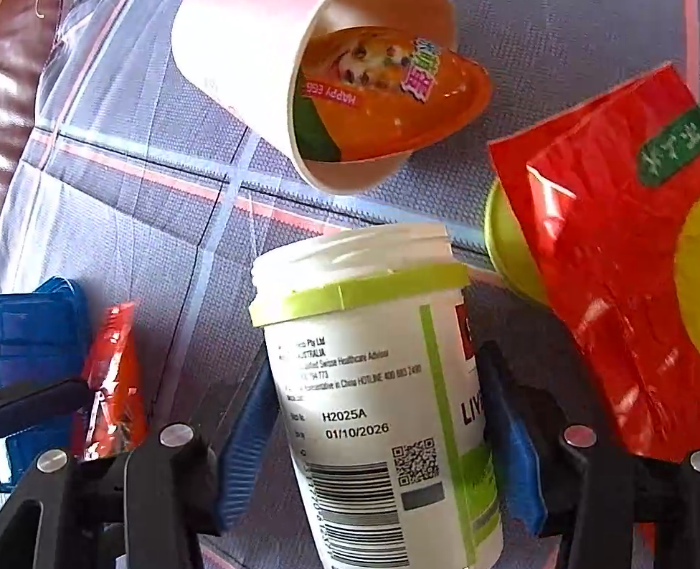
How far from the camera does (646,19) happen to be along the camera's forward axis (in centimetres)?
11.7

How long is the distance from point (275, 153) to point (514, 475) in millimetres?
140

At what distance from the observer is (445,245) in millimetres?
96

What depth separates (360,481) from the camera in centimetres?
8.9

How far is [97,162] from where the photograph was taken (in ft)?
0.69

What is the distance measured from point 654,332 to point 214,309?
15.3 cm

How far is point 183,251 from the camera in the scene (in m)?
0.18

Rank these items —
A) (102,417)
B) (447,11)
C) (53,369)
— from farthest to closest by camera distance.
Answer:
1. (53,369)
2. (102,417)
3. (447,11)

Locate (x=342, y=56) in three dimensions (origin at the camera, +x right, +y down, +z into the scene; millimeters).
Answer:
(-3, -64, 113)

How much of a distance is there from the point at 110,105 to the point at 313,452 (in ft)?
0.74

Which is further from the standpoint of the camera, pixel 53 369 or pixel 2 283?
pixel 2 283

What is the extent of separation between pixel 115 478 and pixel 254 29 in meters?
0.11

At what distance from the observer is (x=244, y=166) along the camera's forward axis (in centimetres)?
17.1

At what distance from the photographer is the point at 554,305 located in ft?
0.31

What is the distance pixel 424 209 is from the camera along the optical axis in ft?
0.47

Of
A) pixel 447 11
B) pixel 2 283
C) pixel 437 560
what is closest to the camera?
pixel 437 560

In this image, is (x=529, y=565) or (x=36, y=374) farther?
(x=36, y=374)

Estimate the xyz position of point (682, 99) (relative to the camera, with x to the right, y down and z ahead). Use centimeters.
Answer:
(10.0, -5.4, 9.6)

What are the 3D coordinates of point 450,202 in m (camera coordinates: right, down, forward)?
(0.033, -0.027, 0.140)

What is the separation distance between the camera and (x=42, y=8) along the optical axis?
33.7cm

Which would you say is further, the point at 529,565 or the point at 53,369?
the point at 53,369

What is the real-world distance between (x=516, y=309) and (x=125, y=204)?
0.18 meters

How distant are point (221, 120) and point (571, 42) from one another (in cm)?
14.8
